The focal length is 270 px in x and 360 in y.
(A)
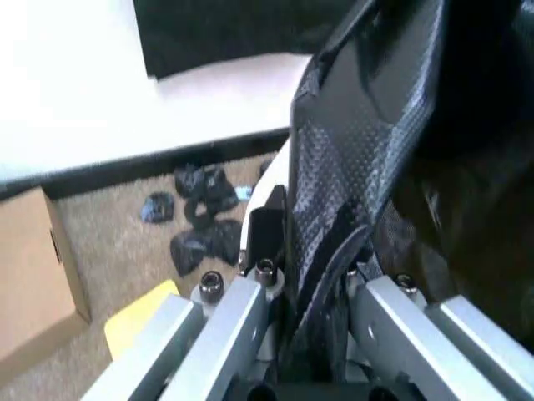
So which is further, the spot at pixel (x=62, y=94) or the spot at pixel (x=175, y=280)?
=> spot at pixel (x=175, y=280)
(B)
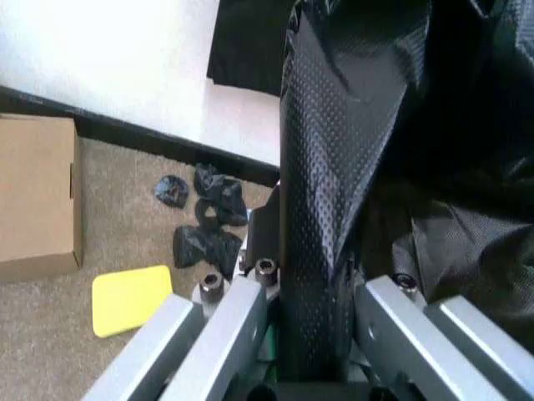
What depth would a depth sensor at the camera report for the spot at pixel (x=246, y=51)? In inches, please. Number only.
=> 14.1
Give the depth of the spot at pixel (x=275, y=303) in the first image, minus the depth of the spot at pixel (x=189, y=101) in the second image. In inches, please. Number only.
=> -15.2
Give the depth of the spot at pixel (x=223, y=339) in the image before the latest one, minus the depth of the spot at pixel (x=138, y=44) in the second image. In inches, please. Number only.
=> -12.9
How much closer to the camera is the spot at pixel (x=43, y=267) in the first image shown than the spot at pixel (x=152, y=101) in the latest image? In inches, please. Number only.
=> 3.0
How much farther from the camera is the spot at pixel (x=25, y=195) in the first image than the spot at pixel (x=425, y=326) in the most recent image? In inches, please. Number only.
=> 14.6
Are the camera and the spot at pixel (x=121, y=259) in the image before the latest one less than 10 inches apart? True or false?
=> False
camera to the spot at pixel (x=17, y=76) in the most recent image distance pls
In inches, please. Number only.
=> 16.6
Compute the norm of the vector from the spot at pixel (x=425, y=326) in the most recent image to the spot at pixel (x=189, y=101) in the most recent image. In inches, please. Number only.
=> 18.5
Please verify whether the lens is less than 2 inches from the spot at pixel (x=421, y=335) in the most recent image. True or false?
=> False
